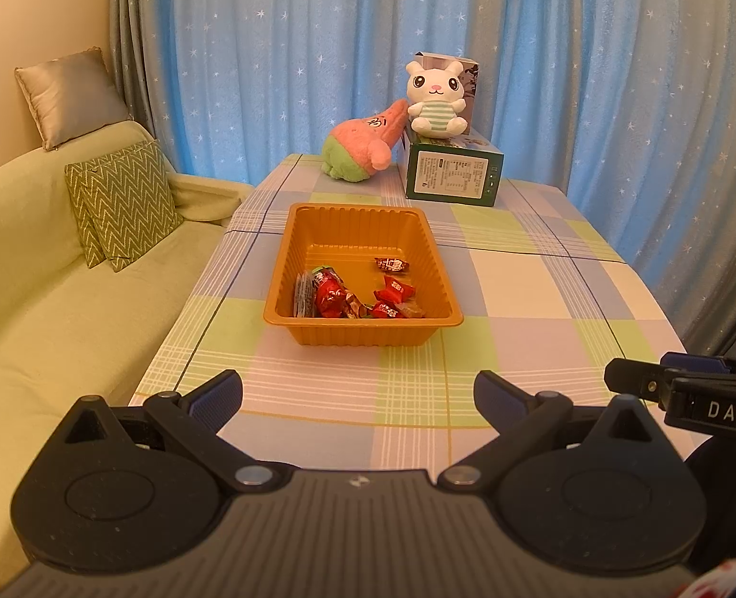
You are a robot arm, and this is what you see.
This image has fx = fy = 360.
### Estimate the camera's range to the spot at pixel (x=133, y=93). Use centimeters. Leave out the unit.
110.0

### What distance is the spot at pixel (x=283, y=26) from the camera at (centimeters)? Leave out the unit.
87.8

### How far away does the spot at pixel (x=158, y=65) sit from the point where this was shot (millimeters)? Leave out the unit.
1012

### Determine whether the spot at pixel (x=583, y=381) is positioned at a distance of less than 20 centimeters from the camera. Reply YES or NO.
NO.

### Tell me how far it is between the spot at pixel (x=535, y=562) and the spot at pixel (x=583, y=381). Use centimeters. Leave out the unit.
44.4

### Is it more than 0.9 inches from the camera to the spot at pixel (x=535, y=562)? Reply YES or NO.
YES.

